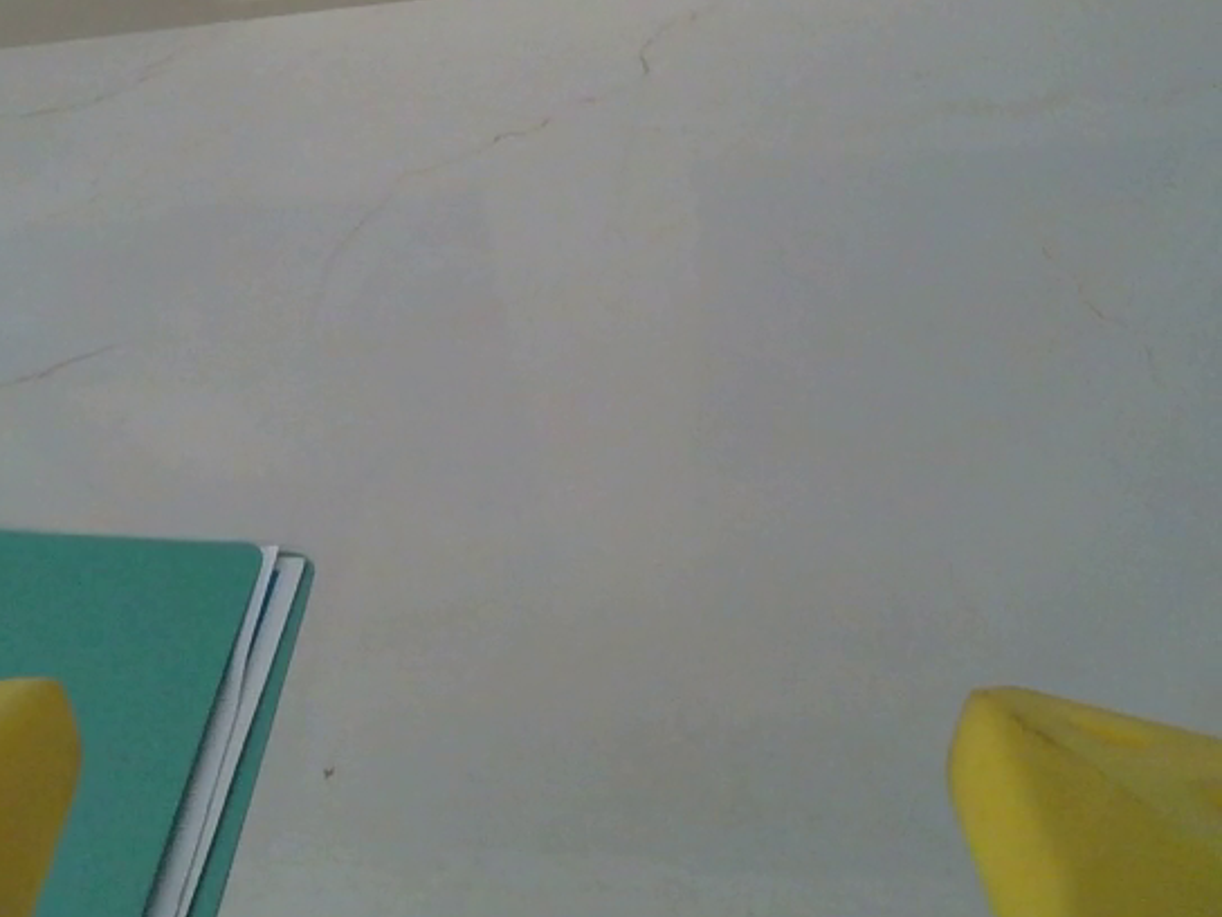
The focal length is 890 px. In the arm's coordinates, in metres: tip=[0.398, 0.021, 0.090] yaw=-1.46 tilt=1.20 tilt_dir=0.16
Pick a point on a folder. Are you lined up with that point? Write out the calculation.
Folder: pixel (167, 637)
Going straight down, the gripper lands at: (570, 903)
Offset right in the image ≈ -0.088 m
Offset up in the image ≈ 0.055 m
Image right, in the arm's axes = (cos(yaw), sin(yaw)) = (cos(-1.46), sin(-1.46)) = (0.111, -0.994)
Image up, in the arm's axes = (-sin(yaw), cos(yaw)) = (0.994, 0.111)
Move = offset right · image right + offset up · image up = -0.088 · (0.111, -0.994) + 0.055 · (0.994, 0.111) = (0.045, 0.094) m
New position = tip + move = (0.398, 0.021) + (0.045, 0.094) = (0.443, 0.115) m
Distance to move = √(0.045² + 0.094²) = 0.104 m
Lined up (within 0.02 m)? 0.104 ≥ 0.02, so no
